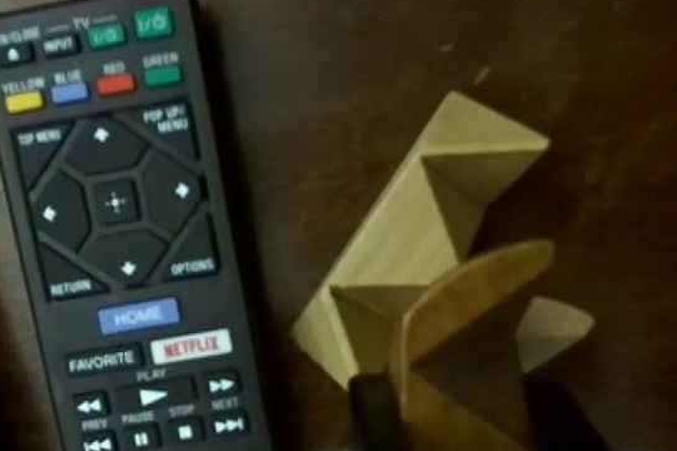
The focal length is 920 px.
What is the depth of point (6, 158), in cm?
18.3
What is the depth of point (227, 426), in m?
0.188
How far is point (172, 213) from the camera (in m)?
0.181
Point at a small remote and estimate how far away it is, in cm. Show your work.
Pixel: (101, 109)
Edge pixels: (31, 291), (235, 245)
Size in pixels = sqrt((235 - 31)**2 + (291 - 245)**2) = 209 px
True size ~ 4.3 cm
Distance = focal length * true size / size in pixels = 920 * 4.3 / 209 = 18.9 cm
